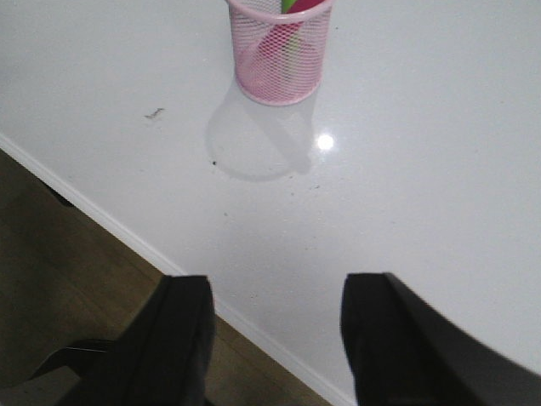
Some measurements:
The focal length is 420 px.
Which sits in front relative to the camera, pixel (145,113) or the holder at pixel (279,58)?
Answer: The holder at pixel (279,58).
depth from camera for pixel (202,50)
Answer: Roughly 40.1 cm.
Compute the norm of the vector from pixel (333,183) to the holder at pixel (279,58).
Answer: Roughly 10.7 cm.
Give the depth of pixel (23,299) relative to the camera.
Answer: Roughly 107.8 cm.
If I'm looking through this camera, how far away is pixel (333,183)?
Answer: Roughly 33.9 cm.
